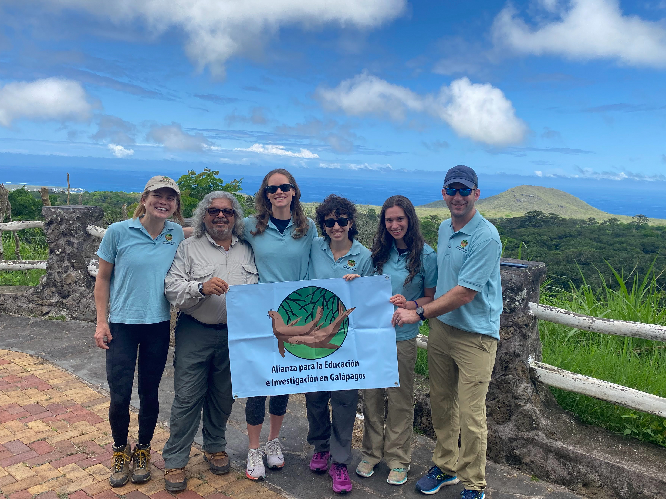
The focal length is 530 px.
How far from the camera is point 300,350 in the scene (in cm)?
368

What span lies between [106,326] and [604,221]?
18528 millimetres

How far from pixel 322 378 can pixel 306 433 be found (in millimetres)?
1200

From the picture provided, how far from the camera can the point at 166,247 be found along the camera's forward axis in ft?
12.0

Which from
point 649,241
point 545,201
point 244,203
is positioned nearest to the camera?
point 244,203

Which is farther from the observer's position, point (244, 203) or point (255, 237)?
point (244, 203)

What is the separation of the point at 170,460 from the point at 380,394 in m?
1.53

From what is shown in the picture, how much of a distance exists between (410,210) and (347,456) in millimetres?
1779

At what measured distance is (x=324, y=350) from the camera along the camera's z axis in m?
3.67

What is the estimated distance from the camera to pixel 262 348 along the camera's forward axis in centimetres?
367

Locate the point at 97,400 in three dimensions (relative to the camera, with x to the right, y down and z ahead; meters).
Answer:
(-2.20, 1.42, 5.04)

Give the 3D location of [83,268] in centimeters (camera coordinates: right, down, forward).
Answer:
(-359, 28, 778)

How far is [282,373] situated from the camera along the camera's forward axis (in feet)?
12.0

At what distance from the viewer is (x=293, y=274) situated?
3.80 meters

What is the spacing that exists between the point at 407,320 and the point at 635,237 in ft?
40.5

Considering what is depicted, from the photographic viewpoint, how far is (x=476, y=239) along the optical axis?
343 centimetres

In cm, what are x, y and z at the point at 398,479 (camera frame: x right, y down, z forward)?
(47, 165, 378)

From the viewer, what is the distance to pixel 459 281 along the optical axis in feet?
11.1

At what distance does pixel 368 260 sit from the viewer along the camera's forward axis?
3.77 m

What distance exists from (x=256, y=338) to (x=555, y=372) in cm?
234

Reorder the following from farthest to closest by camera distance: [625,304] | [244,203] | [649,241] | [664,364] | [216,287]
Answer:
[649,241] → [244,203] → [625,304] → [664,364] → [216,287]

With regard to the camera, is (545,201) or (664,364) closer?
(664,364)

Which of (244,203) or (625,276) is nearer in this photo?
(625,276)
